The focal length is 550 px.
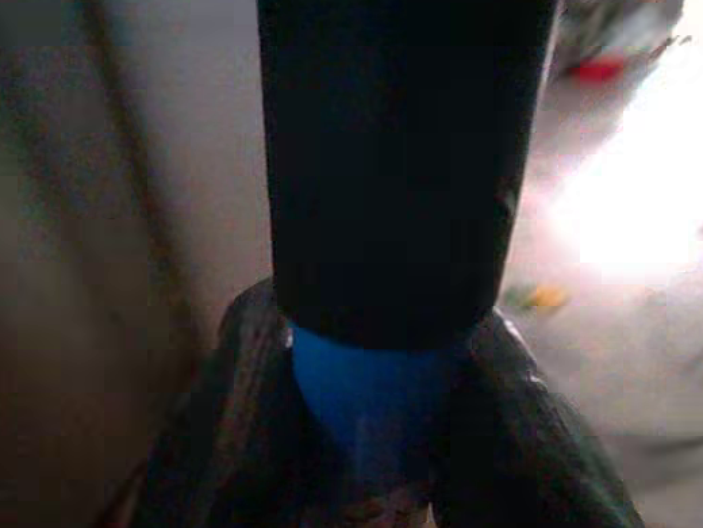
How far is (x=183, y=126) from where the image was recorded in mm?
841

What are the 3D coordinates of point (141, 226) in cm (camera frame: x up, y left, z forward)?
(5.8, 32.5, 83.8)

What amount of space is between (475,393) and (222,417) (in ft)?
0.098

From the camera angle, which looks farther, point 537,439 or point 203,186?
point 203,186

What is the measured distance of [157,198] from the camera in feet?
2.837

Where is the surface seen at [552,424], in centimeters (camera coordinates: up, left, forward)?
(-1.8, -2.2, 6.2)

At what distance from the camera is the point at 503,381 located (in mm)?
65

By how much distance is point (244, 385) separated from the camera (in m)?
0.060

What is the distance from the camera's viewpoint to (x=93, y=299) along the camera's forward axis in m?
0.777

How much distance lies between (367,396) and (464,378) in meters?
0.013

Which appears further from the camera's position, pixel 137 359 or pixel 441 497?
pixel 137 359

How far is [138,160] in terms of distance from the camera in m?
0.825

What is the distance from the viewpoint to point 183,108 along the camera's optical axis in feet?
2.715

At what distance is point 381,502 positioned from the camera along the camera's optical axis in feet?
0.244

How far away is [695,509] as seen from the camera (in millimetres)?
896

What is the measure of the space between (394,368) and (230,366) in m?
0.019

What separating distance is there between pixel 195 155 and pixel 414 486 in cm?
84.6

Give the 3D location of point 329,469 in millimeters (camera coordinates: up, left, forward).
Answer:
(-27, 3, 72)

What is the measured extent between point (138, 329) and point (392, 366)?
870 millimetres

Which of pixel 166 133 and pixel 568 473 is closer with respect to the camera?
pixel 568 473
